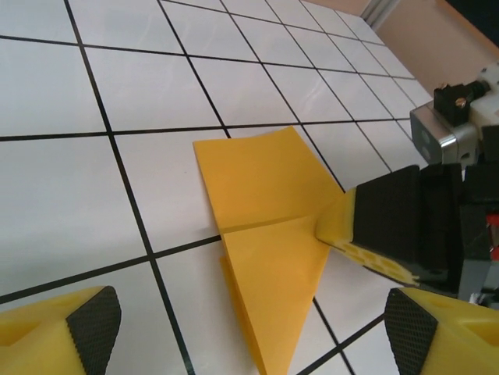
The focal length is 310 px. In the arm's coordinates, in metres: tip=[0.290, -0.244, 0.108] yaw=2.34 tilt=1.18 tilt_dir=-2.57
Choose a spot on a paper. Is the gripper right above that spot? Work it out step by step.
Paper: pixel (269, 187)
Going straight down, the gripper lands at: (170, 358)
Error right in the image ≈ 0.063 m
Error up in the image ≈ 0.135 m
Image right, in the arm's axes = (cos(yaw), sin(yaw)) = (cos(2.34), sin(2.34)) = (-0.696, 0.718)
Image up, in the arm's axes = (-sin(yaw), cos(yaw)) = (-0.718, -0.696)
Move = error right · image right + error up · image up = 0.063 · (-0.696, 0.718) + 0.135 · (-0.718, -0.696) = (-0.141, -0.049) m
Goal = tip + move = (0.290, -0.244) + (-0.141, -0.049) = (0.149, -0.293) m
Length of the move = √((-0.141)² + (-0.049)²) = 0.149 m
Lined up (within 0.02 m)? 0.149 ≥ 0.02, so no
